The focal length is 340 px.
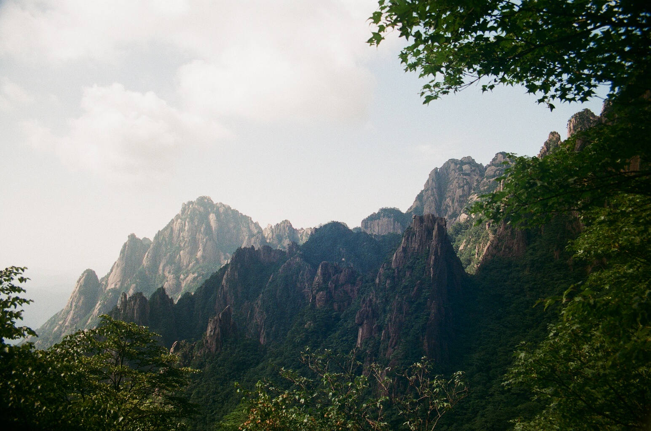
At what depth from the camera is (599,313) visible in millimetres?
4516

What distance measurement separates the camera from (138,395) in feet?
51.9

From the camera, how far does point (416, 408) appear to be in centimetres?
904

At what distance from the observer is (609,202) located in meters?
8.09

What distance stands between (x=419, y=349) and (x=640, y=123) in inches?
2610

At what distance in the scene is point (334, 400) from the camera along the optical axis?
26.1ft

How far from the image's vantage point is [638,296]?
4.46 meters

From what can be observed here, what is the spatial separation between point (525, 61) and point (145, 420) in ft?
56.5

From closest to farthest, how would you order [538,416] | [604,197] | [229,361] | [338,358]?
1. [604,197]
2. [538,416]
3. [338,358]
4. [229,361]

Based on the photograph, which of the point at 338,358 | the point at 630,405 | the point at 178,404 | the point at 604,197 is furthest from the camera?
the point at 338,358

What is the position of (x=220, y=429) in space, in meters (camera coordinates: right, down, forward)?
(-6.90, 14.06, 22.19)

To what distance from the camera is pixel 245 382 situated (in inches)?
2468

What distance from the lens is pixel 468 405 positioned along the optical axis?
4634 cm

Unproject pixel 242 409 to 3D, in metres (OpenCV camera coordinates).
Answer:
(-4.61, 10.78, 18.83)

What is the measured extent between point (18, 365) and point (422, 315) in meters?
70.1

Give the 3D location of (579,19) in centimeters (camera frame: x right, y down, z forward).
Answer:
(384, -296, 512)

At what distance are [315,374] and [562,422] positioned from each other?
61.0m

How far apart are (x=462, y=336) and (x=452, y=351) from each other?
4212 mm

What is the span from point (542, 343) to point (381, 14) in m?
10.7

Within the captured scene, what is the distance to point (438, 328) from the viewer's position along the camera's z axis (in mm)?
65750

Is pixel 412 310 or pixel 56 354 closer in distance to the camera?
pixel 56 354

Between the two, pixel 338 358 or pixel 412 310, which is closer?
pixel 338 358

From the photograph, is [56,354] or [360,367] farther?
[360,367]
